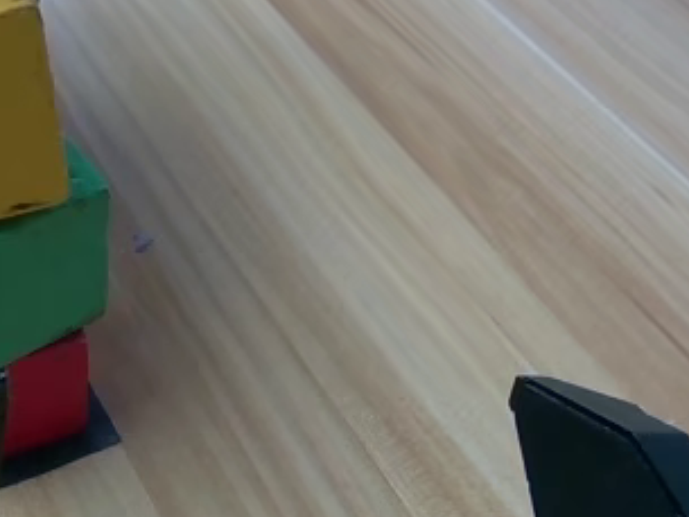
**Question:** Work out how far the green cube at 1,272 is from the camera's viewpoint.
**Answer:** 6.3 inches

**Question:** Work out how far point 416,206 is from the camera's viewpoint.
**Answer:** 11.9 inches

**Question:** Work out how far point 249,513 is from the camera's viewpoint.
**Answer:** 8.5 inches

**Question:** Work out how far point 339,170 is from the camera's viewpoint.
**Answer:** 12.1 inches

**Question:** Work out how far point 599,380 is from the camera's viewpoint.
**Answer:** 10.7 inches

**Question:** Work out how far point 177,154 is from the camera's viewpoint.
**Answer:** 11.6 inches

